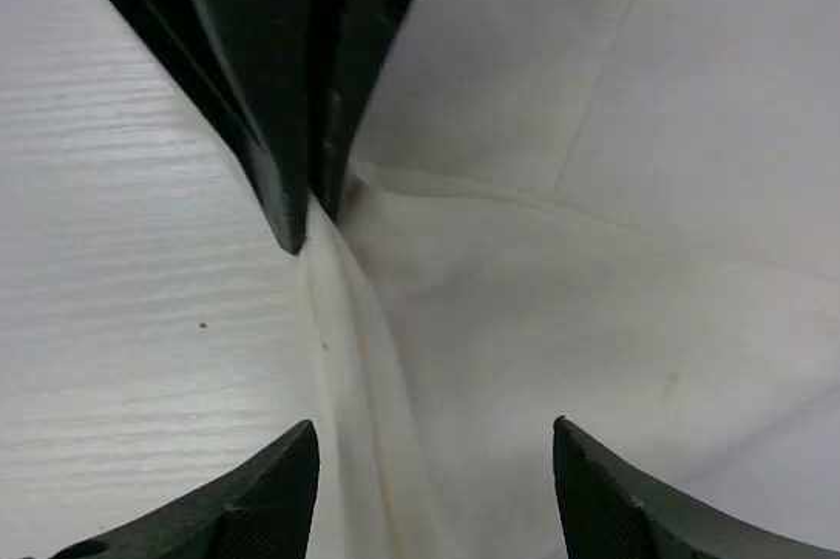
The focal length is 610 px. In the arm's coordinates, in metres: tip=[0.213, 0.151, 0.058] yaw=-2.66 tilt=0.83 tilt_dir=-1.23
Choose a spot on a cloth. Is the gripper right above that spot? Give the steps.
Cloth: at (640, 213)
Where the gripper would land: (412, 419)
Offset right in the image ≈ 0.078 m
Offset up in the image ≈ 0.067 m
Image right, in the arm's axes = (cos(yaw), sin(yaw)) = (cos(-2.66), sin(-2.66)) = (-0.886, -0.463)
Image up, in the arm's axes = (-sin(yaw), cos(yaw)) = (0.463, -0.886)
Move = offset right × image right + offset up × image up = 0.078 × (-0.886, -0.463) + 0.067 × (0.463, -0.886) = (-0.038, -0.095) m
Target = tip + move = (0.213, 0.151) + (-0.038, -0.095) = (0.175, 0.056) m
Length of the move = √((-0.038)² + (-0.095)²) = 0.102 m
Lined up (within 0.02 m)? 0.102 ≥ 0.02, so no
